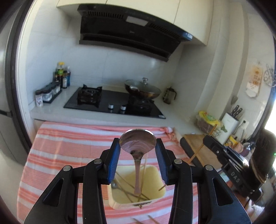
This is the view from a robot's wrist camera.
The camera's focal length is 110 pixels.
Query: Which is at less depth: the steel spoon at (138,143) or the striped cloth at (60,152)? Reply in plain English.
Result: Between the steel spoon at (138,143) and the striped cloth at (60,152), the one closer to the camera is the steel spoon.
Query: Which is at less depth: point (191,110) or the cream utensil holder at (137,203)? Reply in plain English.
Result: Between point (191,110) and the cream utensil holder at (137,203), the one closer to the camera is the cream utensil holder at (137,203).
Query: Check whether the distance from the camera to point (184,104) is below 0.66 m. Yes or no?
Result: no
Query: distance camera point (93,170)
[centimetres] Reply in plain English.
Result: From where the picture was taken, point (93,170) is about 6.7 cm away.
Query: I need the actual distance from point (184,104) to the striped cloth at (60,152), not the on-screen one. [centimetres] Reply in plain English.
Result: distance from point (184,104) to the striped cloth at (60,152) is roughly 104.1 cm
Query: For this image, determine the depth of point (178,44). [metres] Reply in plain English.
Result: The estimated depth of point (178,44) from the camera is 0.777 m.
